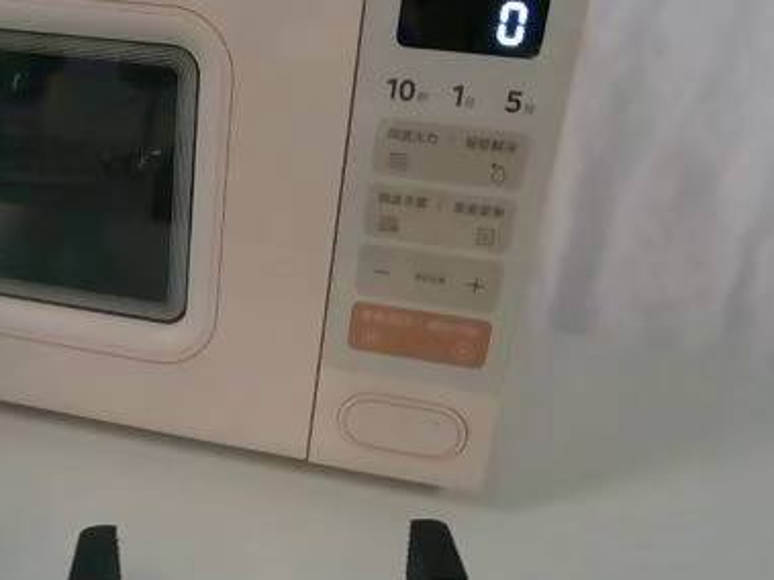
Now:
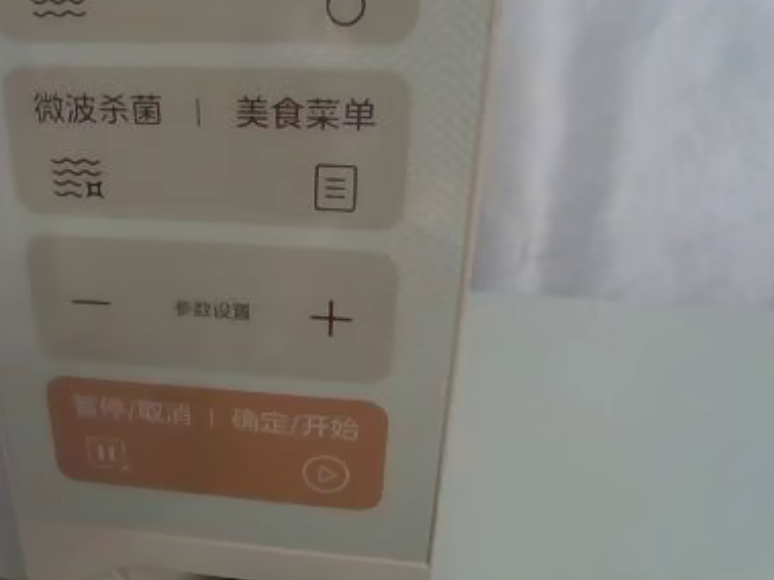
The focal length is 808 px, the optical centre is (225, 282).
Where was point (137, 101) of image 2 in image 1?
[418, 199]
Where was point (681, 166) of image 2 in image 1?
[648, 256]
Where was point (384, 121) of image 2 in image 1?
[506, 215]
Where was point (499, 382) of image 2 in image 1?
[521, 370]
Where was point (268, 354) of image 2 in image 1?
[448, 298]
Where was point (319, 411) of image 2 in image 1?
[464, 323]
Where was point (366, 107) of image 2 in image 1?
[501, 210]
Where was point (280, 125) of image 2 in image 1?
[468, 213]
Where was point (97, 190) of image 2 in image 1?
[395, 229]
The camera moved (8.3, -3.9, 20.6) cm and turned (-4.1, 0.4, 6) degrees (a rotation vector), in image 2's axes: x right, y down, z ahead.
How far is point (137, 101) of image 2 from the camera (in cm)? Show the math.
Same point in image 1: (418, 199)
Lens distortion: small
With the camera's turn undone = (418, 199) rotated by (4.1, -0.4, -6) degrees = (401, 121)
Parallax in x = 401 − 137 = 264 px
Pixels from centre = 401 − 225 = 176 px
Depth = (focal length × move right − pixels from centre × move ahead) ÷ parallax = (808 × 8.3 − 176 × 20.6) ÷ 264 = (6706.4 − 3625.6) ÷ 264 = 3080.8 ÷ 264 = 11.7 cm
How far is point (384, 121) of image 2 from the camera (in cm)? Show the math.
Same point in image 1: (506, 215)
Lens distortion: small
With the camera's turn undone = (506, 215) rotated by (4.1, -0.4, -6) degrees = (491, 128)
Parallax in x = 491 − 384 = 107 px
Pixels from centre = 491 − 225 = 266 px
Depth = (focal length × move right − pixels from centre × move ahead) ÷ parallax = (808 × 8.3 − 266 × 20.6) ÷ 107 = (6706.4 − 5479.6) ÷ 107 = 1226.8 ÷ 107 = 11.5 cm
